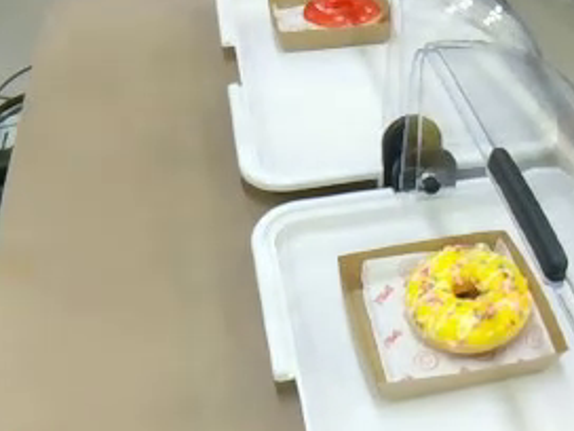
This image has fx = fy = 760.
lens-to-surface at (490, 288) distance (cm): 55.2
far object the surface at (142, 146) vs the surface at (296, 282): surface at (142, 146)
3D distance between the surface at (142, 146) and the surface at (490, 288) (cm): 39.8
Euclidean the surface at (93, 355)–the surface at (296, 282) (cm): 17.1
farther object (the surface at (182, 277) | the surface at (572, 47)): surface at (572, 47)
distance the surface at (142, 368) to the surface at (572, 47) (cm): 233.5
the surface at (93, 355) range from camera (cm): 58.3
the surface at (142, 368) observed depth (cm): 56.9
